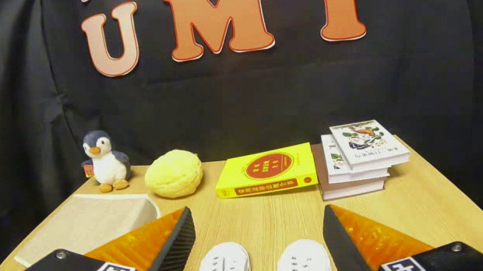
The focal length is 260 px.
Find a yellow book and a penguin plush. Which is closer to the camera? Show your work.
Yellow book: pixel (269, 171), depth ≈ 60.8 cm
Penguin plush: pixel (111, 161), depth ≈ 69.4 cm
Depths: 60.8 < 69.4
Answer: yellow book
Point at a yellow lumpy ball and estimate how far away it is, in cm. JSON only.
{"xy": [173, 175], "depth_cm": 61.1}
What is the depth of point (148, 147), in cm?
95.7
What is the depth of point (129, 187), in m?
0.69
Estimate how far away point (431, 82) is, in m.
0.77
